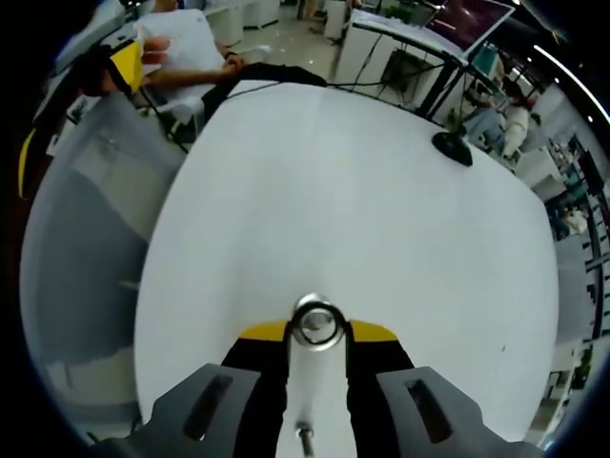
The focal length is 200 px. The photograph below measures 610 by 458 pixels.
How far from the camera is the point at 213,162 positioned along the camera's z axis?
24.4 cm

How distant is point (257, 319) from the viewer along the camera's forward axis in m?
0.187

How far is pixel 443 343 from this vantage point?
0.643ft

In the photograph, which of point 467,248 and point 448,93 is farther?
point 448,93

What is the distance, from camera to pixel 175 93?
1.636ft

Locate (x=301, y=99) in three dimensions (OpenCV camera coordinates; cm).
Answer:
(-1.9, -24.5, 31.3)

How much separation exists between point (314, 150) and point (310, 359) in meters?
0.263

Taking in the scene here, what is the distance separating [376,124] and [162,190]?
36.7 cm

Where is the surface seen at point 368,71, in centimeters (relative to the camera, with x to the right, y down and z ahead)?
(54.0, -155.6, 142.3)

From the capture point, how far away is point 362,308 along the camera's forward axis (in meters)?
0.203

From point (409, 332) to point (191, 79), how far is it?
0.970 m

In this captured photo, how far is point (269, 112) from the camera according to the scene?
29.2cm

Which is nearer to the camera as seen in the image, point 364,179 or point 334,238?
point 334,238

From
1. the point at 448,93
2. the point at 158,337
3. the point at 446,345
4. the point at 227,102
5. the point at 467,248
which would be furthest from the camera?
the point at 448,93

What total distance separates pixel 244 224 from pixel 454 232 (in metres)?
0.297

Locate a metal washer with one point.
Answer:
(315, 323)

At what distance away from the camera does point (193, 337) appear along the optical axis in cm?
16.8

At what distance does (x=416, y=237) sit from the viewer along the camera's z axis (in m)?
0.243
